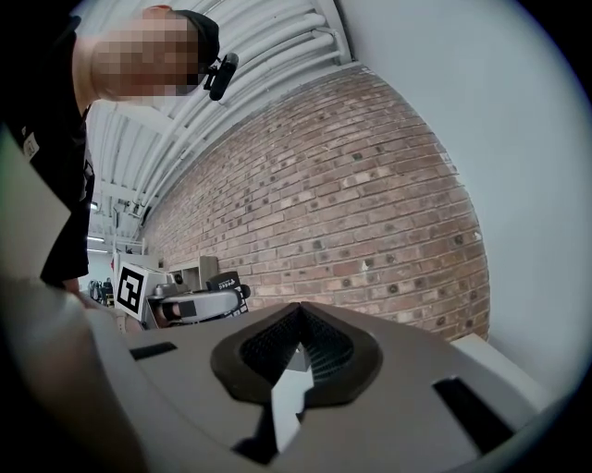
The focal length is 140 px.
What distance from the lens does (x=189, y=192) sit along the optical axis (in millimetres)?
1209

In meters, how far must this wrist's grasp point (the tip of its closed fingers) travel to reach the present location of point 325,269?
0.484

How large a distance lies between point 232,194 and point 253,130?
543 mm

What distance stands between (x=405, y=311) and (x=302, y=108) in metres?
1.248

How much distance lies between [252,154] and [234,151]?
0.261 m

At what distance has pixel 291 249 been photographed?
64.1cm

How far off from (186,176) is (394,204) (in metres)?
2.006

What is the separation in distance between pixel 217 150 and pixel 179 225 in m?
0.856

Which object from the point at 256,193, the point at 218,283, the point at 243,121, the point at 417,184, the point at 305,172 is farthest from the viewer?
the point at 243,121

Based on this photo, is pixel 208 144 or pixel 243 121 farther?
pixel 208 144

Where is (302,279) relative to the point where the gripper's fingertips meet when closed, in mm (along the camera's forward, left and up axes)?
(496, -13, -146)

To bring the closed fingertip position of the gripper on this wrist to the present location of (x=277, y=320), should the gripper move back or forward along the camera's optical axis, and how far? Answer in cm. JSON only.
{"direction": "back", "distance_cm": 2.8}

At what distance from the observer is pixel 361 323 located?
0.218ft

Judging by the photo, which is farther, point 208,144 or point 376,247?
point 208,144

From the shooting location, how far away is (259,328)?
6.5cm

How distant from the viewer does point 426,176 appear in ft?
1.447

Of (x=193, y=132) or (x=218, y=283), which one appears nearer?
(x=218, y=283)

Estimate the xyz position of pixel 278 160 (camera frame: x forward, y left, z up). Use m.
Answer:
(0.754, 0.126, 0.429)

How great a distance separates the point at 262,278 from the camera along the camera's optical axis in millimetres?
688

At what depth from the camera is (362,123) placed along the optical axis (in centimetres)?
58.2

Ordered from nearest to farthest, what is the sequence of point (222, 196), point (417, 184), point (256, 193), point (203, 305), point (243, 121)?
1. point (203, 305)
2. point (417, 184)
3. point (256, 193)
4. point (222, 196)
5. point (243, 121)

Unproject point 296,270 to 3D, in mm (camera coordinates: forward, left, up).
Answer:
(619, 19, -161)

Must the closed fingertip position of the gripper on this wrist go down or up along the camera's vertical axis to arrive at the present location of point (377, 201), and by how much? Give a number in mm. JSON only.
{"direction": "up", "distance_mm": 184}

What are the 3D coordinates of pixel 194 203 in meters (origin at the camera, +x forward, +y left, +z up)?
(1.106, 0.978, 0.284)

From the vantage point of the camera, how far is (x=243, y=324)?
66 mm

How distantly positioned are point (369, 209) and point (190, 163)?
201.3 centimetres

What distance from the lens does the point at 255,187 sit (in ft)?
2.603
